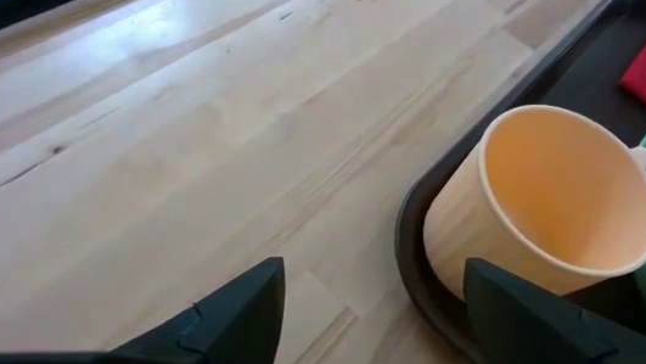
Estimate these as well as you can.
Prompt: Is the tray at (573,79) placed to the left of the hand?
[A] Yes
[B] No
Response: B

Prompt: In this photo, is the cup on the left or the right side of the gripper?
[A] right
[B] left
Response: A

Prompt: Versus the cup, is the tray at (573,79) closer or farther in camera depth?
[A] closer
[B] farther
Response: B

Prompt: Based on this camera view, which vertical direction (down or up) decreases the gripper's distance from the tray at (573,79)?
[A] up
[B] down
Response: A

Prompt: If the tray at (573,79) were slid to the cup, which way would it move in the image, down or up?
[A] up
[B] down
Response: B

